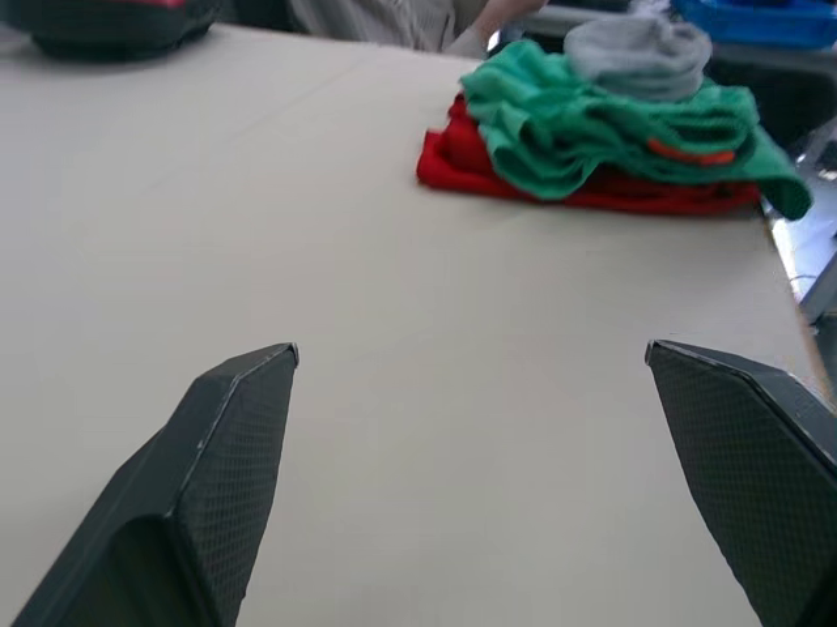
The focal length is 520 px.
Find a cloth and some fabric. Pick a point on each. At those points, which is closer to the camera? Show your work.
Cloth: at (551, 127), depth ≈ 35.9 cm
Fabric: at (420, 25), depth ≈ 94.9 cm
Comparison: 35.9 < 94.9
Answer: cloth
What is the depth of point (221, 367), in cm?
8.0
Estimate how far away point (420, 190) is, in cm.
38.9
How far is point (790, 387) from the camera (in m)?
0.07
